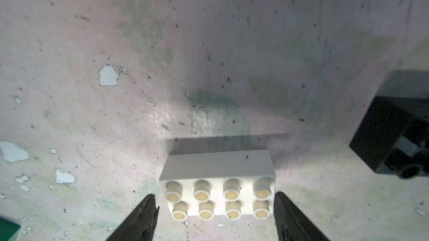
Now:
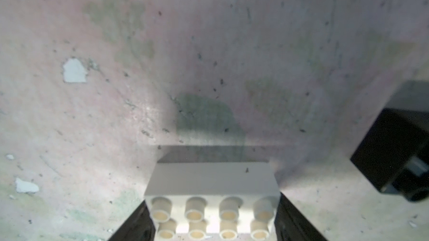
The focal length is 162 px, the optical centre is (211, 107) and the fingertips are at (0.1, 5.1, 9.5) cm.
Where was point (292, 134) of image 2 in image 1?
[293, 124]
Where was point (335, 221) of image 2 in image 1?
[341, 208]
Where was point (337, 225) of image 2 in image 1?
[344, 212]
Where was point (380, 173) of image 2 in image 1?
[374, 155]
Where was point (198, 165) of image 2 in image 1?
[209, 154]
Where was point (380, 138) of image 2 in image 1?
[374, 124]
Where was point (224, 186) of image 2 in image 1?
[227, 170]
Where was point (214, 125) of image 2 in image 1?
[223, 118]
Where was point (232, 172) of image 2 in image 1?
[234, 159]
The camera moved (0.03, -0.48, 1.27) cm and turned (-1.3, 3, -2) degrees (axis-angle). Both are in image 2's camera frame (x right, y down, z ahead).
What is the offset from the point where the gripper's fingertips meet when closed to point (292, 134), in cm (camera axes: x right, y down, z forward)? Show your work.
Same point in image 1: (293, 124)
Lens distortion: small, but non-square pixels can throw off triangulation
Estimated depth ≈ 8.2 cm
Right of the camera = (x - centre x) × depth / focal length = (292 - 211) × 8.2 / 162 = 4.1 cm
Down from the camera = (y - centre y) × depth / focal length = (134 - 107) × 8.2 / 162 = 1.4 cm
Offset = (right, down, depth) - fingertips = (4.1, 1.4, 8.2) - (0.1, 5.1, 9.5) = (4.0, -3.7, -1.3) cm
Between the fingers? no
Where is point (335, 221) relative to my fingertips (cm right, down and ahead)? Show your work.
Same point in image 1: (341, 208)
Lens distortion: small
With the camera's turn undone = (341, 208) rotated by (1.3, -3, 2) degrees = (323, 203)
Shift in y = 203 - 221 = -18 px
Pixels from centre = 203 - 107 = 96 px
Depth = (focal length × move down - pixels from centre × move ahead) / shift = (162 × (-0.48) - 96 × 1.27) / (-18) = (-77.76 - 121.92) / (-18) = -199.68 / (-18) = 11.1 cm
Right of the camera ≈ 8.6 cm
Down from the camera ≈ 7.3 cm
Offset = (right, down, depth) - fingertips = (8.6, 7.3, 11.1) - (0.1, 5.1, 9.5) = (8.5, 2.2, 1.6) cm
Between the fingers? no
